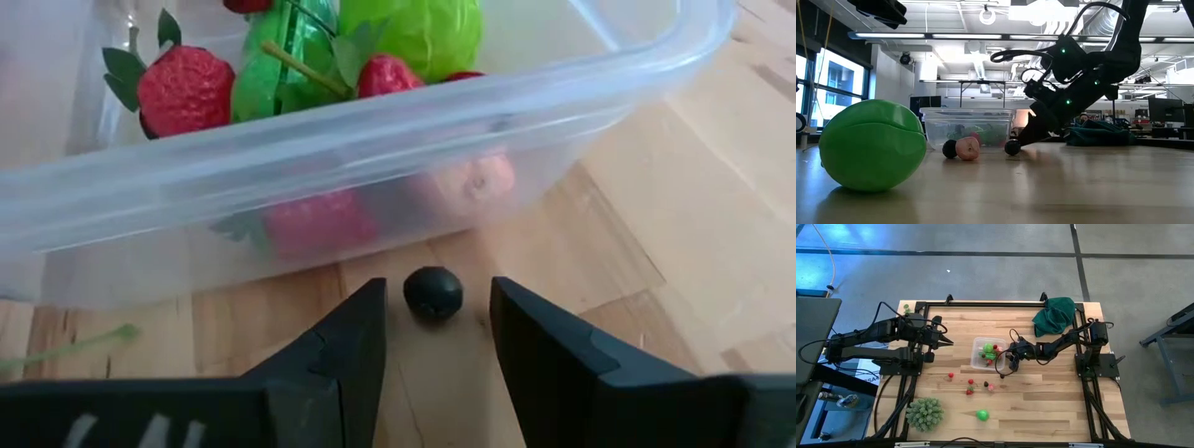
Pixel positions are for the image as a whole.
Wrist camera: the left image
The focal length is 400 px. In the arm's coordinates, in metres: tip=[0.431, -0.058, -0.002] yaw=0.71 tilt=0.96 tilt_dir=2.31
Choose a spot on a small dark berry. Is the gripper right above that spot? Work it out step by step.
Small dark berry: at (433, 295)
Going straight down, the gripper lands at: (444, 294)
Error right in the image: about -0.003 m
Error up in the image: about -0.002 m
Image right, in the arm's axes = (cos(yaw), sin(yaw)) = (cos(0.71), sin(0.71)) = (0.758, 0.652)
Image up, in the arm's axes = (-sin(yaw), cos(yaw)) = (-0.652, 0.758)
Move = error right * image right + error up * image up = -0.003 * (0.758, 0.652) + (-0.002) * (-0.652, 0.758) = (-0.001, -0.003) m
New position = tip + move = (0.431, -0.058) + (-0.001, -0.003) = (0.430, -0.061) m
Distance to move = sqrt((-0.001)^2 + (-0.003)^2) = 0.003 m
Lined up (within 0.02 m)? 0.003 < 0.02, so yes
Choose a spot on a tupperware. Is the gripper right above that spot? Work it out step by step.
Tupperware: at (523, 92)
Going straight down, the gripper lands at: (444, 294)
Error right in the image: about 0.011 m
Error up in the image: about 0.010 m
Image right, in the arm's axes = (cos(yaw), sin(yaw)) = (cos(0.71), sin(0.71)) = (0.758, 0.652)
Image up, in the arm's axes = (-sin(yaw), cos(yaw)) = (-0.652, 0.758)
Move = error right * image right + error up * image up = 0.011 * (0.758, 0.652) + 0.010 * (-0.652, 0.758) = (0.002, 0.015) m
New position = tip + move = (0.431, -0.058) + (0.002, 0.015) = (0.433, -0.043) m
Distance to move = sqrt(0.002^2 + 0.015^2) = 0.015 m
Lined up (within 0.02 m)? 0.015 < 0.02, so yes
